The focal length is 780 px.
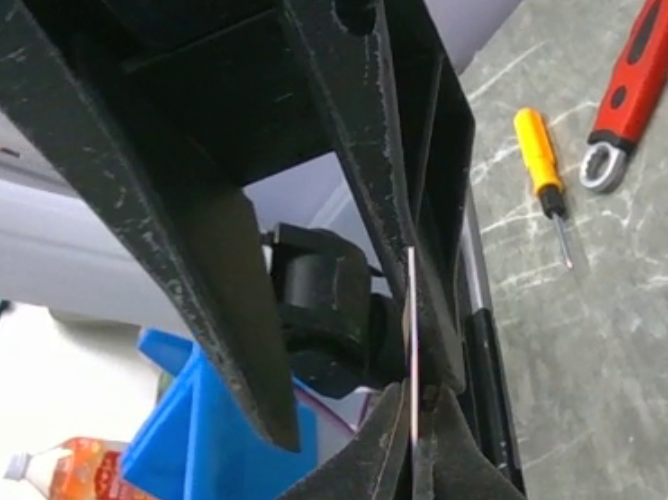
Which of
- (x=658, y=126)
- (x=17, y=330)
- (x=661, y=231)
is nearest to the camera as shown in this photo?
(x=661, y=231)

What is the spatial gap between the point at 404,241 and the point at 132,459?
2.170 feet

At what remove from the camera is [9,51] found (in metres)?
0.156

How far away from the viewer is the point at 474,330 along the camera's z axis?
1.687ft

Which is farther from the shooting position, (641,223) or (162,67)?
(641,223)

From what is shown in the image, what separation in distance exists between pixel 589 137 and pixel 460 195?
0.296 m

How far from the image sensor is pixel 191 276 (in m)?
0.169

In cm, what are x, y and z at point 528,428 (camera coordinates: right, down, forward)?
(11.4, 10.5, 44.2)

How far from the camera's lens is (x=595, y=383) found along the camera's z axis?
405 mm

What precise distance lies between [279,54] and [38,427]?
2729 millimetres

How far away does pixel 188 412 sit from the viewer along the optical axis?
2.252 feet

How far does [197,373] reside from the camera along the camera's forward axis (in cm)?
65.0

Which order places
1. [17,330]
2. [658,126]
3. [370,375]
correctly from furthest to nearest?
[17,330] → [370,375] → [658,126]

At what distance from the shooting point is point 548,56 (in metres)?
0.555

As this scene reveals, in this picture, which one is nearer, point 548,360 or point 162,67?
point 162,67

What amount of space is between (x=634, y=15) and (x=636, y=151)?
10.1 cm

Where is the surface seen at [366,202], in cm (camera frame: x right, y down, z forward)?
(0.7, -0.9, 15.8)

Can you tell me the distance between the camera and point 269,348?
0.187 m

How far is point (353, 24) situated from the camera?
0.150 meters

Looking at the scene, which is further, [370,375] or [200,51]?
[370,375]

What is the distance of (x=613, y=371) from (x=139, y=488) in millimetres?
533

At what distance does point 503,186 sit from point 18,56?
43.4 centimetres

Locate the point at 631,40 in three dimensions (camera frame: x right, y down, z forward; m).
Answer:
(0.176, -0.125, 0.450)
